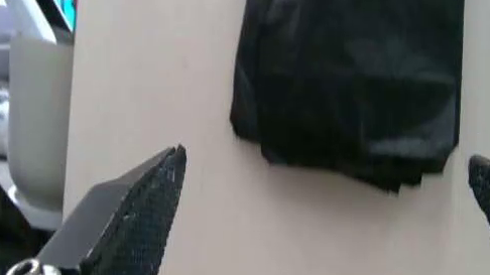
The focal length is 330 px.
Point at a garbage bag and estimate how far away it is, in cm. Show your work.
Location: (349, 72)
Edge pixels: (239, 42), (460, 50)
Size in pixels = sqrt((460 - 239)**2 + (50 - 42)**2) = 221 px
Physical size ~ 33.6 cm
Distance from the camera = focal length * physical size / size in pixels = 330 * 33.6 / 221 = 50.2 cm
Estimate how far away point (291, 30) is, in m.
0.491
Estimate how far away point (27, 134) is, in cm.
95.4
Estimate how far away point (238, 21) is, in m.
0.578
